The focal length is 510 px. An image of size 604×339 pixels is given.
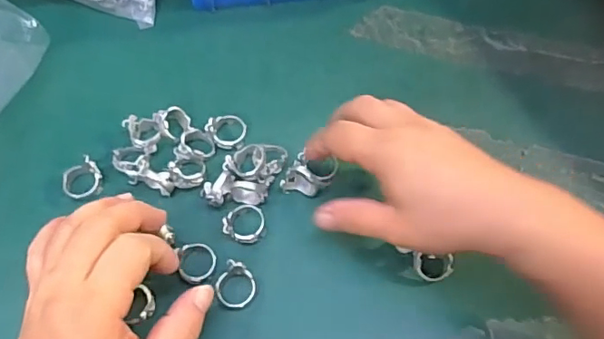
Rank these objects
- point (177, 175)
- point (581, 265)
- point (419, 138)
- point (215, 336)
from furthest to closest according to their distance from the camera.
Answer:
point (177, 175), point (215, 336), point (419, 138), point (581, 265)

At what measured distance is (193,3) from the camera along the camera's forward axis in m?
0.431

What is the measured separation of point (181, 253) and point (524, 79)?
11.40 inches

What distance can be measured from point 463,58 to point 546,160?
4.11 inches

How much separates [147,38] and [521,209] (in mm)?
321

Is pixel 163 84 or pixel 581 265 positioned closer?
pixel 581 265

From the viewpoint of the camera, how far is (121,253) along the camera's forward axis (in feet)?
0.846

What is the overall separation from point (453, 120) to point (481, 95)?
0.100ft

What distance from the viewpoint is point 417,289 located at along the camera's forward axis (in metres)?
0.328

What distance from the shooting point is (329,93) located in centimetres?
40.3

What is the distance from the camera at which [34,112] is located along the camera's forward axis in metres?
0.394

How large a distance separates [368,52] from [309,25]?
5.5 cm

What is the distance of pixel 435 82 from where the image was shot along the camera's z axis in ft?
1.320

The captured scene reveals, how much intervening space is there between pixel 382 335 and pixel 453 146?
12.8 centimetres

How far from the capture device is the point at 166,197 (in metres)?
0.353

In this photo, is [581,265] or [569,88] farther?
[569,88]

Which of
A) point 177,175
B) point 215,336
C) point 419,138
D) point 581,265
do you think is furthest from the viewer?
point 177,175

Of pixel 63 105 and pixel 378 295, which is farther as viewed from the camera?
pixel 63 105

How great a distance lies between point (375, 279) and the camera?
1.086 ft

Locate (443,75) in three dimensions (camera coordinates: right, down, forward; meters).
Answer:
(0.112, -0.074, 0.405)

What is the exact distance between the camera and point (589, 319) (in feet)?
0.793

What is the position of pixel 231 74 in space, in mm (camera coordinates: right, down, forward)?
(-56, -76, 408)

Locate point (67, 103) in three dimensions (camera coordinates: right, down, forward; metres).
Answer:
(-0.184, -0.052, 0.401)
